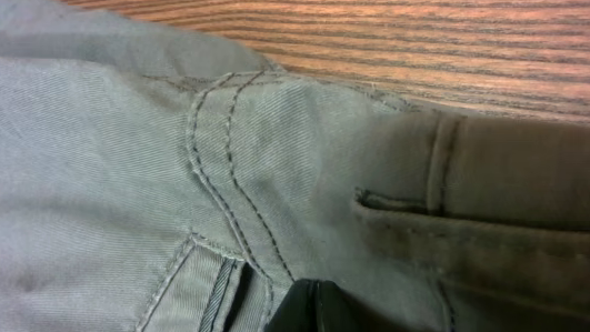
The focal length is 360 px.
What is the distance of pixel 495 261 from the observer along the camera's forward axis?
0.295ft

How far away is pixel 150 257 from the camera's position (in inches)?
5.45

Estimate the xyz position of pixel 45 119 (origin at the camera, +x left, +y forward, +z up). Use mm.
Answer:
(103, 153, 19)

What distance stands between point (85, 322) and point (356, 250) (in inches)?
4.52

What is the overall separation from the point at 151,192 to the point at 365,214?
0.08 metres

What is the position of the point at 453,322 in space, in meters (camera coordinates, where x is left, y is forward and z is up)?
(-0.043, 0.095, -0.042)

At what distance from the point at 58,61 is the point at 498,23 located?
0.16m

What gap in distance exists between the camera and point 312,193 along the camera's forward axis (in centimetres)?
10.8

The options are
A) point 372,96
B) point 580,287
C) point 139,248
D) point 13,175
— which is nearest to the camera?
point 580,287

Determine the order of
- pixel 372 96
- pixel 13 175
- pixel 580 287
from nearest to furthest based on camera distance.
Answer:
pixel 580 287
pixel 372 96
pixel 13 175

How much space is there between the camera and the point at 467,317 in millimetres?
94

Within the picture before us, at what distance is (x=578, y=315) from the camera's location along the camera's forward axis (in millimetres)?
85

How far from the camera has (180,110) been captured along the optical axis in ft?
0.41

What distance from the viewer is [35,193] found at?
16.4cm

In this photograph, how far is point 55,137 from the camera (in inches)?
6.03

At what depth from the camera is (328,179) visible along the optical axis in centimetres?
10.5

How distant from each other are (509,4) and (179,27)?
0.12 meters

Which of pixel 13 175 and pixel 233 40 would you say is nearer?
pixel 233 40

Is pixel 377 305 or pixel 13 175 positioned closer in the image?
pixel 377 305

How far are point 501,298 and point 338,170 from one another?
0.06 meters

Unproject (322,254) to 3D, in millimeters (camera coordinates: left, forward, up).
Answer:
(-9, 109, -27)

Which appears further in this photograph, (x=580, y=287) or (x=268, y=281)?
(x=268, y=281)

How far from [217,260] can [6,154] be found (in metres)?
0.12
